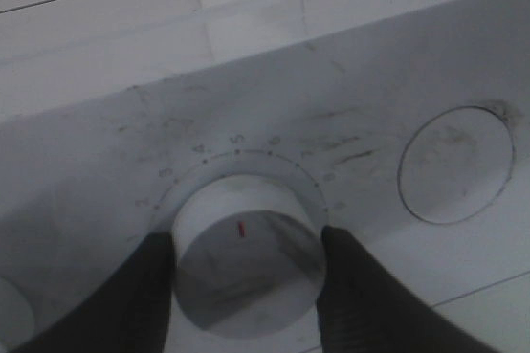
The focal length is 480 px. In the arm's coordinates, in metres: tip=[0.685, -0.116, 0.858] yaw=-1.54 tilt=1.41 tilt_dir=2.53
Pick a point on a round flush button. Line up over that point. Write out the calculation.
Round flush button: pixel (457, 165)
Where the gripper would land: (242, 265)
Error right in the picture ≈ -0.011 m (measured parallel to the ground, though from here the point appears right of the landing spot)
Error up in the picture ≈ -0.007 m (measured parallel to the ground, though from here the point appears above the landing spot)
Picture right, in the arm's axes = (cos(yaw), sin(yaw)) = (cos(-1.54), sin(-1.54)) = (0.031, -1.000)
Picture up, in the arm's axes = (-sin(yaw), cos(yaw)) = (1.000, 0.031)
Move = error right × picture right + error up × picture up = -0.011 × (0.031, -1.000) + (-0.007) × (1.000, 0.031) = (-0.007, 0.011) m
Target = tip + move = (0.685, -0.116) + (-0.007, 0.011) = (0.678, -0.105) m
Length of the move = √((-0.007)² + 0.011²) = 0.013 m
Lined up already (within 0.02 m)? 0.013 < 0.02, so yes
